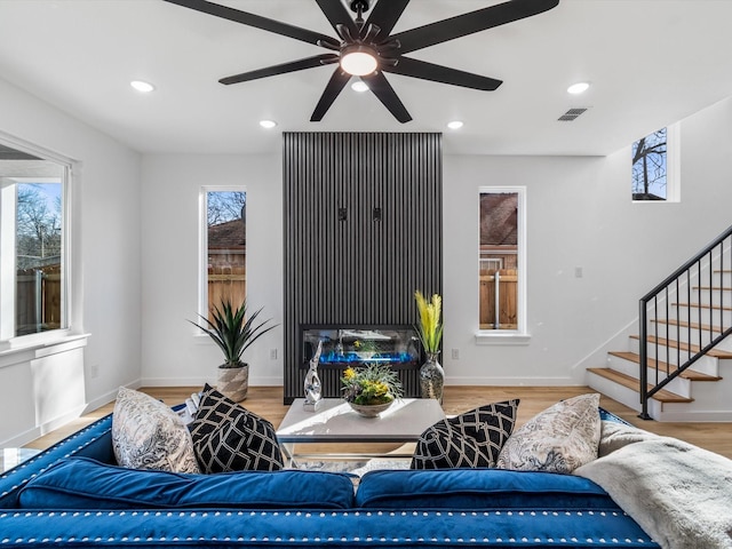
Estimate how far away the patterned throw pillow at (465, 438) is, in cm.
124.2
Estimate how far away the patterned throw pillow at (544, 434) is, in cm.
116.1
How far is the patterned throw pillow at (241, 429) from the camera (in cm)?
126.9
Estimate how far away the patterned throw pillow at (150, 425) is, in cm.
120.6
